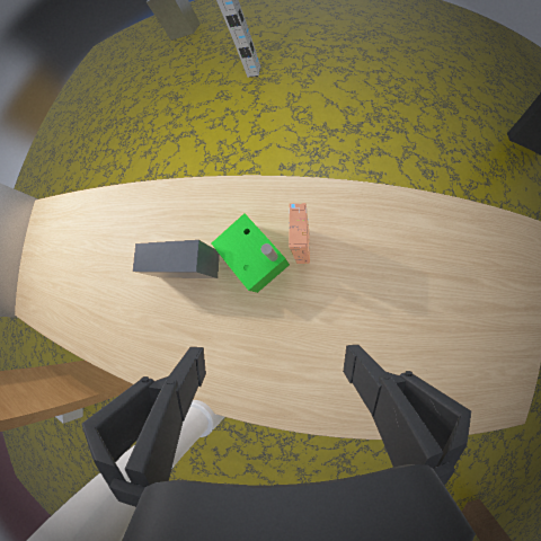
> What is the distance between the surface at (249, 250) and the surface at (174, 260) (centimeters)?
14.1 cm.
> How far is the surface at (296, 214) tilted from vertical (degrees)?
90 degrees.
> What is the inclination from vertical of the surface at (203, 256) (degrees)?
1 degree.
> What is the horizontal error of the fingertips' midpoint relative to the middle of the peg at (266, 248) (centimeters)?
13.3 cm.
